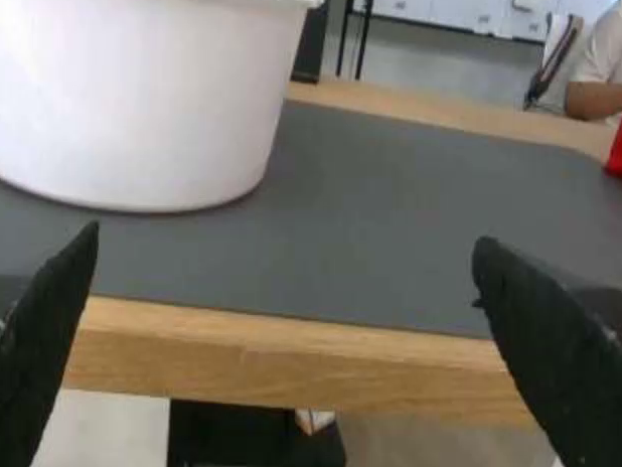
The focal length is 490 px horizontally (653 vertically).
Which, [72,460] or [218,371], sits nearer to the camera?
[218,371]

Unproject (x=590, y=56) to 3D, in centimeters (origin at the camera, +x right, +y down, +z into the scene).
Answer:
(107.8, -51.5, 207.5)

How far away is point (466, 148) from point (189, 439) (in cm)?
93.0

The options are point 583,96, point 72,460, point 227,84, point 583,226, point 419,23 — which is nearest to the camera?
point 227,84

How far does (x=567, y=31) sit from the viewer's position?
2324 millimetres

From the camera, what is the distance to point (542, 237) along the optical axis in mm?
360

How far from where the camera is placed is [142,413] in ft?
3.340

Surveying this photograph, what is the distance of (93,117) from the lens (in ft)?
0.739

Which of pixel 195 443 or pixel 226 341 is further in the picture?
pixel 195 443

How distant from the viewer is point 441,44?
3255mm

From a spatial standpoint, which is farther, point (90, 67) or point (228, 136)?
point (228, 136)

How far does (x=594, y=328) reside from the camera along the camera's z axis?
0.306 feet

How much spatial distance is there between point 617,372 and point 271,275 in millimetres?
169

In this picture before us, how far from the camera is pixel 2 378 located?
0.258 ft

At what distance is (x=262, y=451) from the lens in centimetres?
125.0

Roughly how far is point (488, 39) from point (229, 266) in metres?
3.343

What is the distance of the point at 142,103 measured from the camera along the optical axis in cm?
23.0

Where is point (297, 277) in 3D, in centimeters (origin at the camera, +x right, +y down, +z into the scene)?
(-0.7, 1.6, 24.5)

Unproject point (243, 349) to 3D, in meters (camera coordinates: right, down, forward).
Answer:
(-0.028, 0.036, 0.200)

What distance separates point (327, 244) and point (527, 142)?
47.2 centimetres

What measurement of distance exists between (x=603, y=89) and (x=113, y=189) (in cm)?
212.3

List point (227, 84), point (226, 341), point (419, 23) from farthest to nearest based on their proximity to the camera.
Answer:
point (419, 23)
point (227, 84)
point (226, 341)

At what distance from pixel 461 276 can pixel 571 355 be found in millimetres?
188
